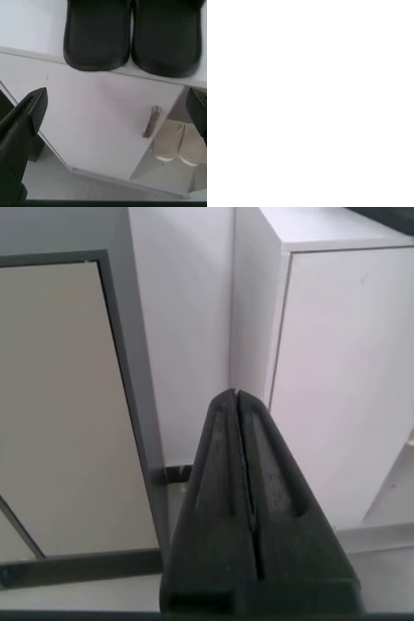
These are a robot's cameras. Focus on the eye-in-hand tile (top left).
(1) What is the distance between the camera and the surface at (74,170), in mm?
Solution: 923 mm or so.
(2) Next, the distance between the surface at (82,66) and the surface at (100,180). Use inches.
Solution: roughly 29.9 in
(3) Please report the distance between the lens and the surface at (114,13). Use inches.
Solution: It's 10.4 in away.
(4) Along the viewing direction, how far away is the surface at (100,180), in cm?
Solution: The surface at (100,180) sits about 88.7 cm away.
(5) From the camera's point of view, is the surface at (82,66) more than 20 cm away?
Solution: Yep
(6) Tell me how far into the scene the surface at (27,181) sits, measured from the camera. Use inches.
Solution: About 35.9 in from the camera.
